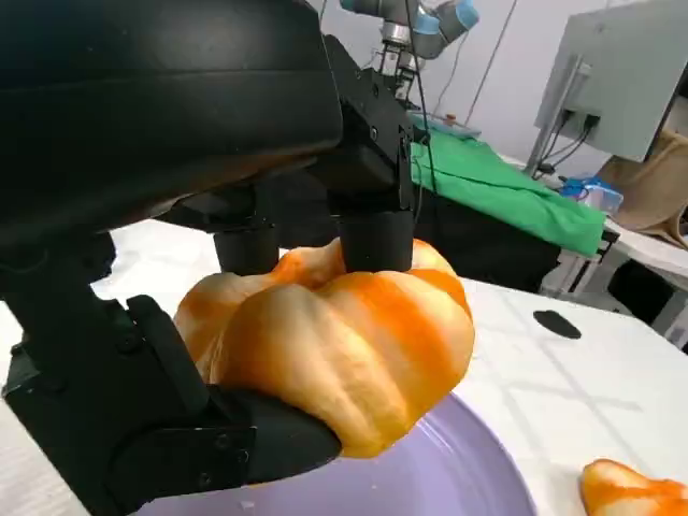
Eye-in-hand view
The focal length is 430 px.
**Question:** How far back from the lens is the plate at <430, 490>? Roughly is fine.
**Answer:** 24 cm.

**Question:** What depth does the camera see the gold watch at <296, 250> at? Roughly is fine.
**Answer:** I don't see any gold watch in this image.

